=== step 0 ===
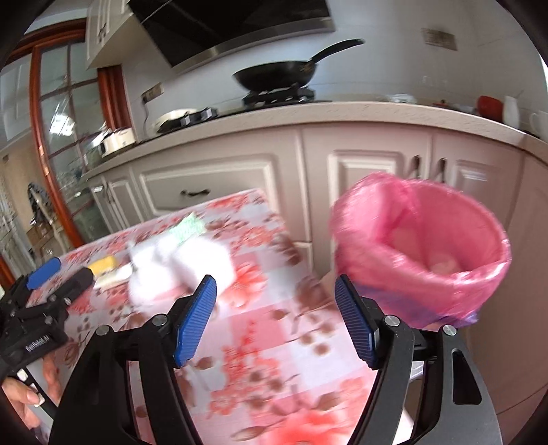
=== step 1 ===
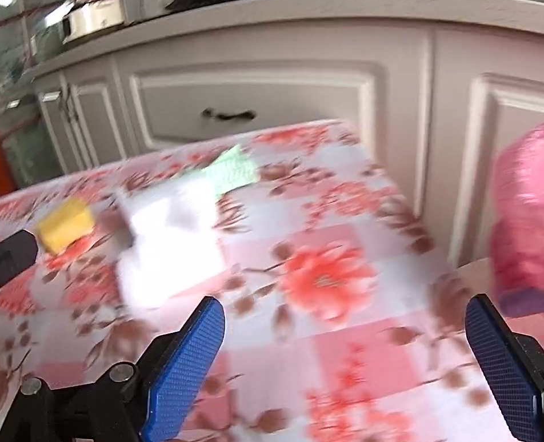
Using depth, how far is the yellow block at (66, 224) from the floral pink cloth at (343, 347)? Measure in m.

0.306

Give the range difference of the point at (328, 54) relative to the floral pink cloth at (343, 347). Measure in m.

0.259

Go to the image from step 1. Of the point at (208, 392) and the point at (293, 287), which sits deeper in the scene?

point at (293, 287)

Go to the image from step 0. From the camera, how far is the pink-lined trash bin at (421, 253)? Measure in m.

0.325

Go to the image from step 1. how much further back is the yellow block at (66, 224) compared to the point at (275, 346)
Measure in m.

0.118

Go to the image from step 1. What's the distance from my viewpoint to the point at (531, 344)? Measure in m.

0.071

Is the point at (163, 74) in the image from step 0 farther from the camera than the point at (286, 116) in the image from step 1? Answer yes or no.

yes

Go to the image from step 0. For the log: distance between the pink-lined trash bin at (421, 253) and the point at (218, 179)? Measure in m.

0.543

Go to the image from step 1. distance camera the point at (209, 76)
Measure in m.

0.621

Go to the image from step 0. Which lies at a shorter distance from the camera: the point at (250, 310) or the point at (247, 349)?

point at (247, 349)

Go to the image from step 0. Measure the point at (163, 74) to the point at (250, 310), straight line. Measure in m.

1.518

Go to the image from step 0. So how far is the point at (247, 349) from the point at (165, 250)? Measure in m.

0.172

